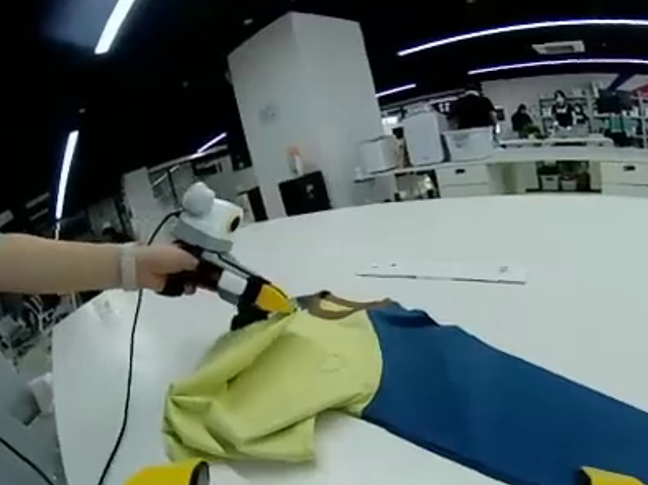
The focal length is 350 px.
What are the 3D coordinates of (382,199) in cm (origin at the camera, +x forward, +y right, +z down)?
(316.3, 52.9, -40.2)

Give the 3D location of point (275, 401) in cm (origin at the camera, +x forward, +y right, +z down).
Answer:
(28.4, -4.7, 13.9)

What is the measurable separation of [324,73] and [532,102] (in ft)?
12.891

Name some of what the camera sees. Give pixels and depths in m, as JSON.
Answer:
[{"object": "garment", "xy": [384, 397], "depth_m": 0.277}, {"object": "worktop", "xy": [630, 265], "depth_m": 0.329}]

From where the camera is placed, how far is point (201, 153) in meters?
5.567

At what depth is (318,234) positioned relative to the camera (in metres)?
0.996

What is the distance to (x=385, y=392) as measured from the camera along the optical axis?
0.283 meters

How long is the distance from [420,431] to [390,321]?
176 mm

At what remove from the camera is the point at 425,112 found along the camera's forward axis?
2.286 meters

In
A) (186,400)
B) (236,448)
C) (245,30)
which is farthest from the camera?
(245,30)

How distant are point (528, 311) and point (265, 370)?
0.290m

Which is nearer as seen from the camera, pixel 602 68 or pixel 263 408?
pixel 263 408

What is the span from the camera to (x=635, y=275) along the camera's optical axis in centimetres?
30.5

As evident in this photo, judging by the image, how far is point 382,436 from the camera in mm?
236

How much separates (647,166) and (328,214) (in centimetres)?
187.1

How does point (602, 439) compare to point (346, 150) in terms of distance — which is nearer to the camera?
point (602, 439)

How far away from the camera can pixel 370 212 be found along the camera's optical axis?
1.088 meters

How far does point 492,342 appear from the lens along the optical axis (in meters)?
0.299
